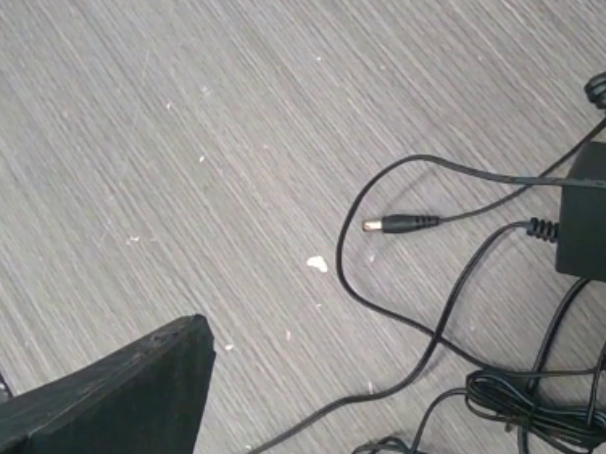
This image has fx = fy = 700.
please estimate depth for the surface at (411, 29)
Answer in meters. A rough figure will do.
0.32 meters
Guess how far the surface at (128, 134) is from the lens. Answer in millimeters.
386 millimeters
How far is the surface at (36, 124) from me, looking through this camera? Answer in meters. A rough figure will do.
0.41 meters
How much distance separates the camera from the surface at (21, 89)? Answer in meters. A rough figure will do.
0.42 meters
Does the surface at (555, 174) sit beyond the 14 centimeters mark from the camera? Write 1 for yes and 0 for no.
1
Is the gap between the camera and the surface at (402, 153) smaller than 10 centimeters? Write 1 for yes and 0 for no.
0
